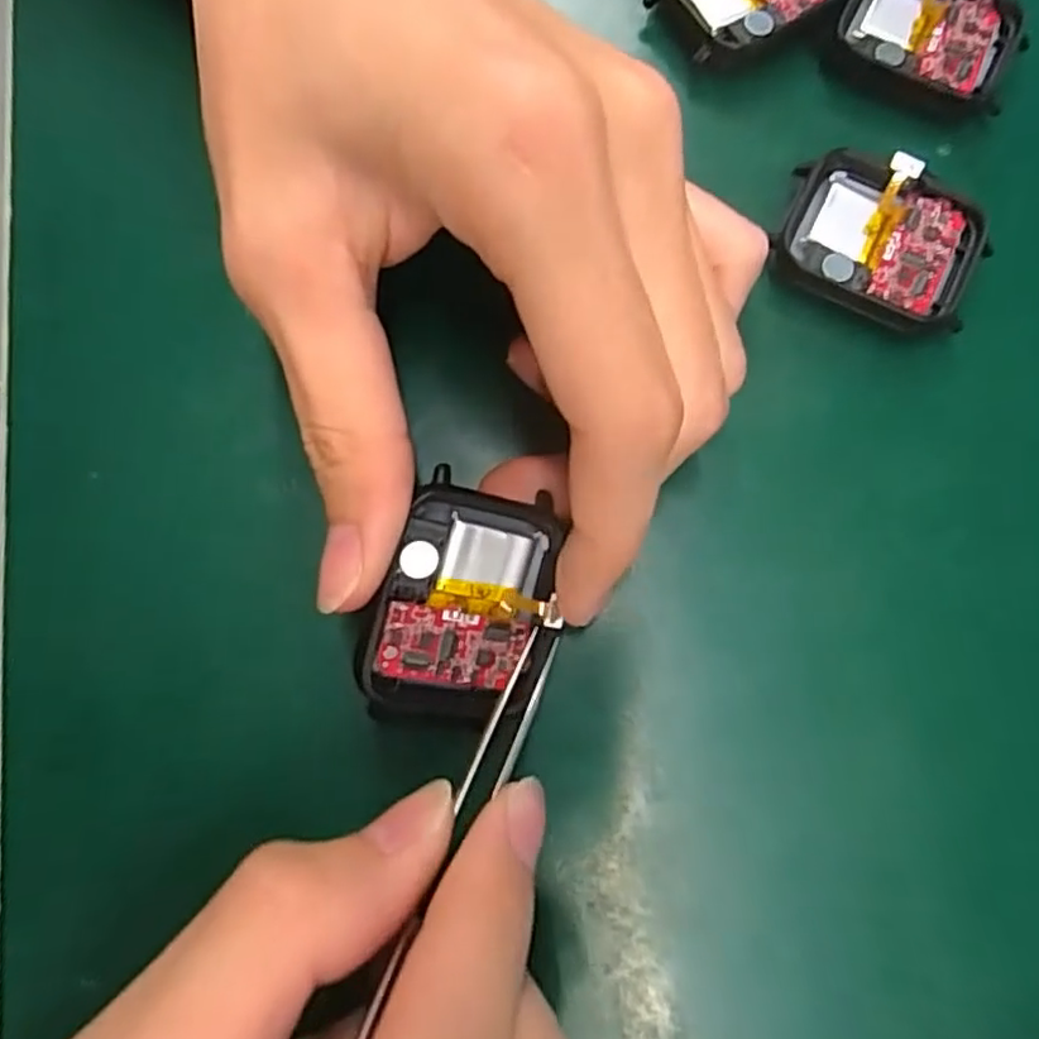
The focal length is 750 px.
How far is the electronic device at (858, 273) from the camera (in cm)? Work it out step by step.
Opposite edges: (793, 174), (988, 250)
True span ~ 4.9 cm
Span in pixels = sqrt((988 - 793)**2 + (250 - 174)**2) = 209 px
Distance = focal length * true span / span in pixels = 750 * 4.9 / 209 = 17.6 cm
